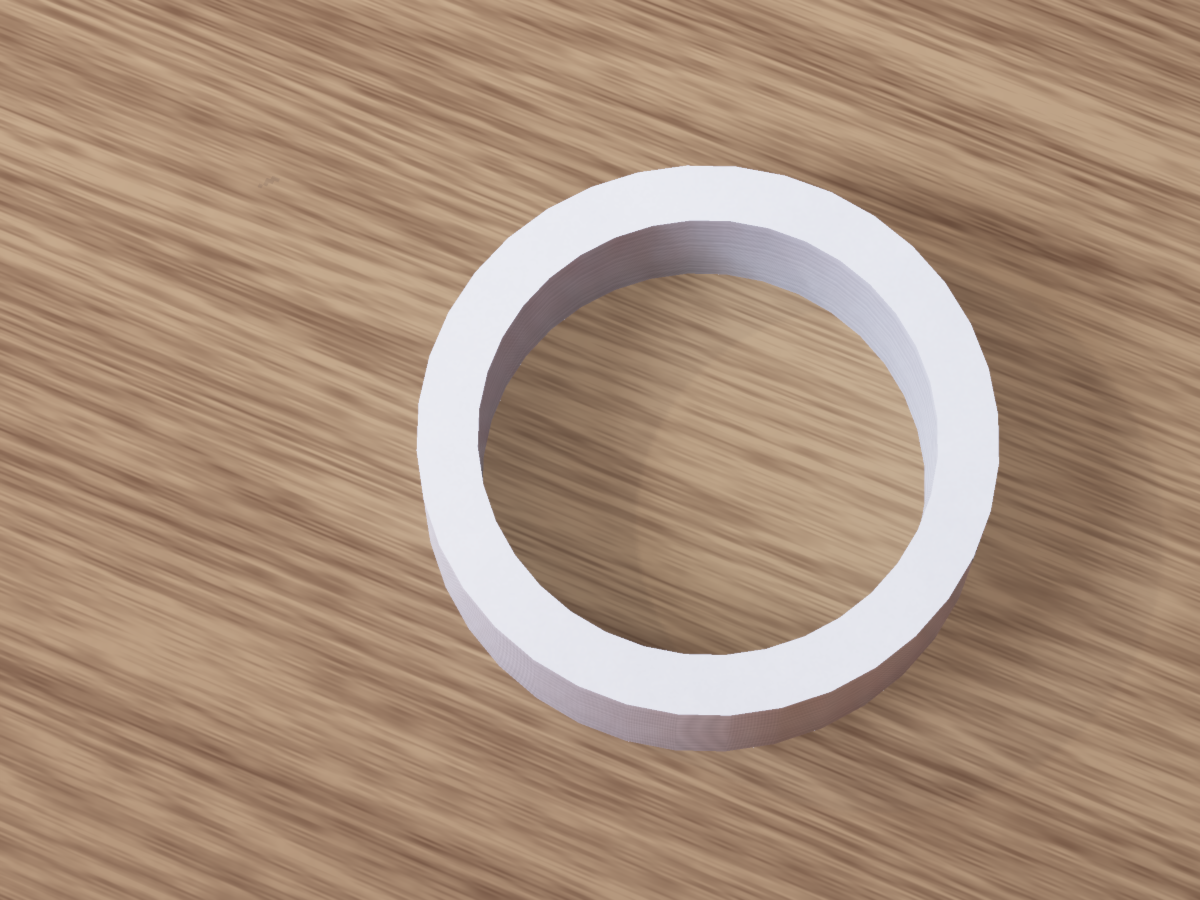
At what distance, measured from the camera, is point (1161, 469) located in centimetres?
58.2

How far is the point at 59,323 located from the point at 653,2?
12.1 cm

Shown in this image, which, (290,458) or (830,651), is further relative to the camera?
(290,458)

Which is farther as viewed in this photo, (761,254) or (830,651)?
(761,254)

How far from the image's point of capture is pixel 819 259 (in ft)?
1.88

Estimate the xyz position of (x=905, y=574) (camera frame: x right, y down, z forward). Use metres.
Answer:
(0.050, 0.020, 0.551)

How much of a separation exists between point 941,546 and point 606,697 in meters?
0.06

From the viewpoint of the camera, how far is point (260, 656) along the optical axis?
571 millimetres

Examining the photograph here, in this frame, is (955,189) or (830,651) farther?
(955,189)

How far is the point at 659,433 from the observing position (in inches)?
22.99

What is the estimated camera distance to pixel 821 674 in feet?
1.79

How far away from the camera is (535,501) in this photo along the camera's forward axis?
0.58 metres

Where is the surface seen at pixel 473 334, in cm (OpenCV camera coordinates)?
(-2.1, -1.9, 56.4)

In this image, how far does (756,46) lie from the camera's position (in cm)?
60.8

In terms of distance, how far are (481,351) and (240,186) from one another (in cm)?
6.4

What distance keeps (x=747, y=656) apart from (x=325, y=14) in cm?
14.8

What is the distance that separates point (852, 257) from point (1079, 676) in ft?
0.26

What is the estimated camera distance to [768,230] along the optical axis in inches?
22.49

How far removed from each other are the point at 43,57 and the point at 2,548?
0.302 feet

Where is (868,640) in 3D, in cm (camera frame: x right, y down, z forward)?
(4.3, 3.1, 54.7)

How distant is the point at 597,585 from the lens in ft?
1.89
